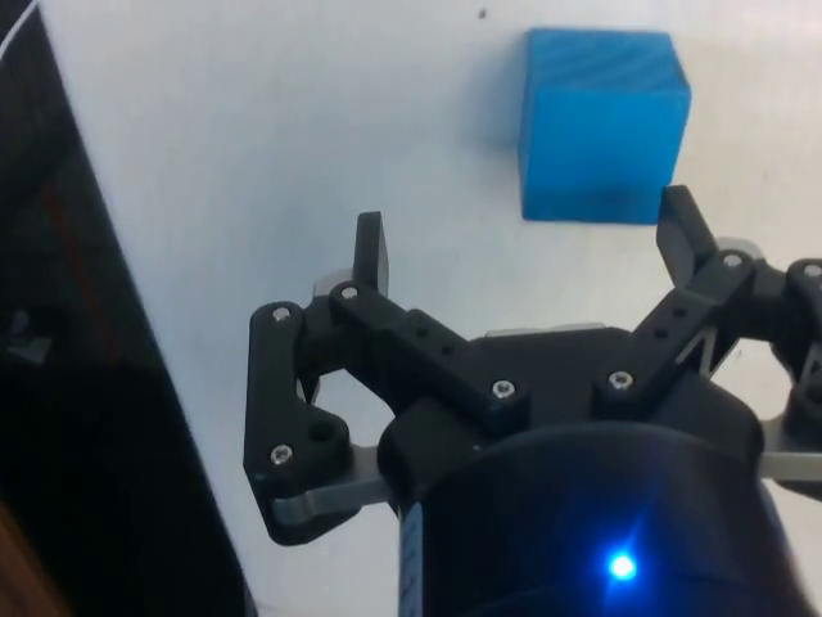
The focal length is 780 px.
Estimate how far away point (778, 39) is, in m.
0.28
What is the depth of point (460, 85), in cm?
30.0
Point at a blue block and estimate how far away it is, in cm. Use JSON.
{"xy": [606, 106], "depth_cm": 24.9}
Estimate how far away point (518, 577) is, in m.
0.10
